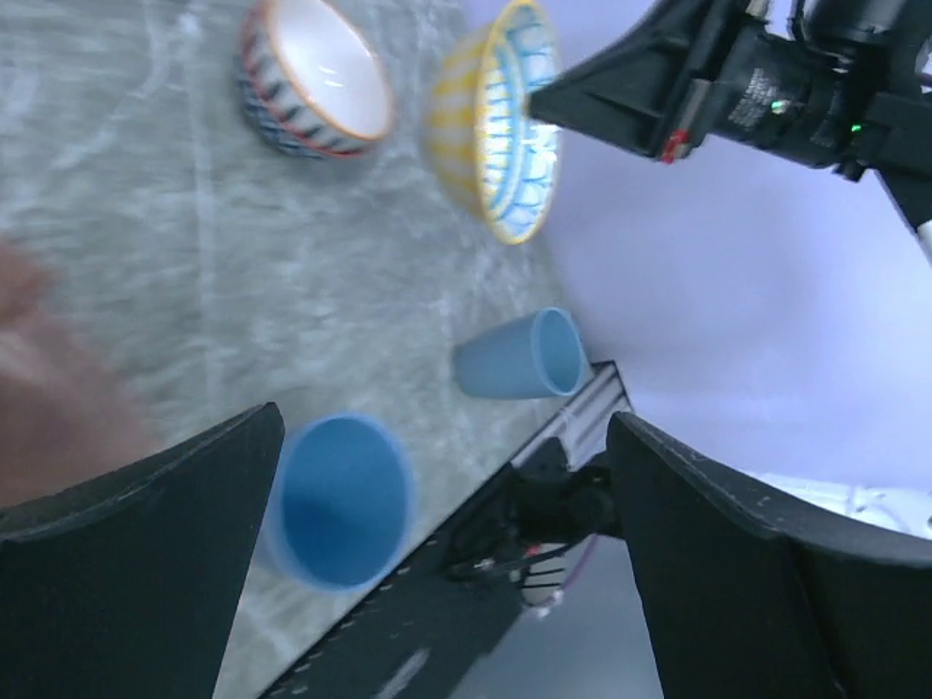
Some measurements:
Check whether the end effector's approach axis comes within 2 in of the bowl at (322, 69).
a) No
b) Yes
a) No

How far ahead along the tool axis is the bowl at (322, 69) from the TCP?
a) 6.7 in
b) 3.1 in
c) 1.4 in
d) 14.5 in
d) 14.5 in

